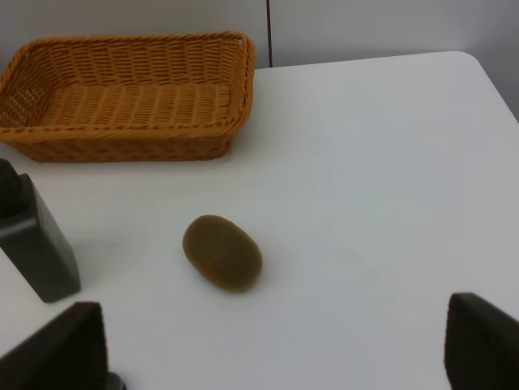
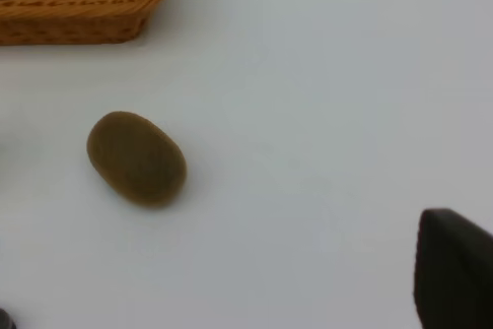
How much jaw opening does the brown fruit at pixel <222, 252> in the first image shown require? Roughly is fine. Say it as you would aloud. Five centimetres.
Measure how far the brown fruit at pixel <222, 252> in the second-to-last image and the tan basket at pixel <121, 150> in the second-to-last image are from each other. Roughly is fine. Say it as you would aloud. Twenty centimetres.
